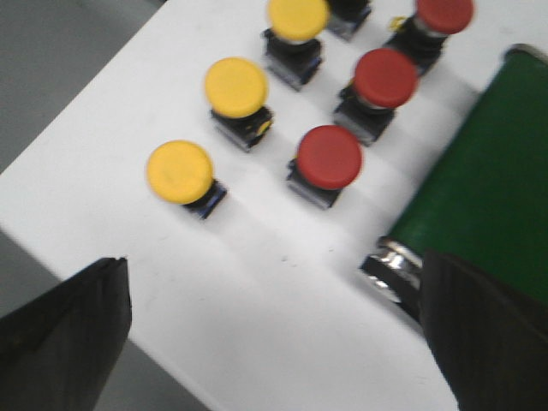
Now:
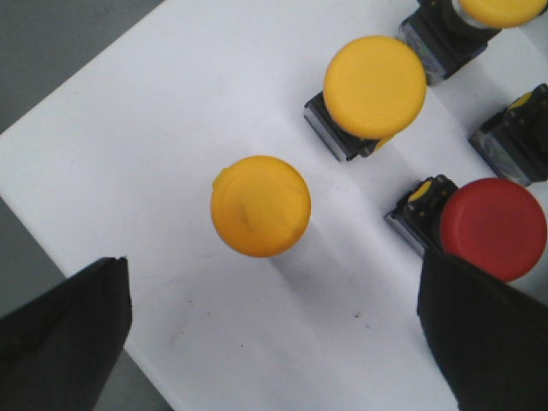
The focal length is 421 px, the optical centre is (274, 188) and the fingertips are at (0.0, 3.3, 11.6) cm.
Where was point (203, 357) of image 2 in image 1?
[174, 313]
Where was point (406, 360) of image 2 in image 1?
[328, 285]
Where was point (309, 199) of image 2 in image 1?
[210, 162]
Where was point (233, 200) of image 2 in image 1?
[160, 170]
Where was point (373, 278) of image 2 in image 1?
[290, 230]
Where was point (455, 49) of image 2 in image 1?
[297, 61]
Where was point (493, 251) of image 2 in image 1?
[330, 169]
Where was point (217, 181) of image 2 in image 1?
[148, 160]
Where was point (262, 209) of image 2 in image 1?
[180, 171]
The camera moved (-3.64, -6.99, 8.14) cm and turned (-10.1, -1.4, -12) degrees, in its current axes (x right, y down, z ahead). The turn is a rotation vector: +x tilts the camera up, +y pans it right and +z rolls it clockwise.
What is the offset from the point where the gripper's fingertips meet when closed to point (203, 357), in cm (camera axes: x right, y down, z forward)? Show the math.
Match in image 1: (174, 313)
Lens distortion: small
Without the rotation = (174, 313) rotated by (10.1, 1.4, 12) degrees = (172, 214)
Disparity in y = 214 - 357 = -143 px
Pixels from centre = 214 - 188 = 26 px
Depth = (focal length * move down - pixels from centre * move ahead) / disparity = (421 * (-6.99) - 26 * 8.14) / (-143) = (-2942.79 - 211.64) / (-143) = -3154.43 / (-143) = 22.1 cm
Right of the camera = (x - centre x) * depth / focal length = (203 - 274) * 22.1 / 421 = -3.7 cm
Down from the camera = (y - centre y) * depth / focal length = (357 - 188) * 22.1 / 421 = 8.9 cm
Offset = (right, down, depth) - fingertips = (-3.7, 8.9, 22.1) - (0.0, 3.3, 11.6) = (-3.7, 5.6, 10.5) cm
Is that point where the fingertips would close? no
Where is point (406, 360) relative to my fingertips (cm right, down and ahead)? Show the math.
Match in image 1: (328, 285)
Lens distortion: small
Without the rotation = (328, 285) rotated by (10.1, 1.4, 12) degrees = (324, 220)
Disparity in y = 220 - 360 = -140 px
Pixels from centre = 220 - 188 = 32 px
Depth = (focal length * move down - pixels from centre * move ahead) / disparity = (421 * (-6.99) - 32 * 8.14) / (-140) = (-2942.79 - 260.48) / (-140) = -3203.27 / (-140) = 22.9 cm
Right of the camera = (x - centre x) * depth / focal length = (406 - 274) * 22.9 / 421 = 7.2 cm
Down from the camera = (y - centre y) * depth / focal length = (360 - 188) * 22.9 / 421 = 9.4 cm
Offset = (right, down, depth) - fingertips = (7.2, 9.4, 22.9) - (0.0, 3.3, 11.6) = (7.2, 6.1, 11.3) cm
Is that point where the fingertips would close? no
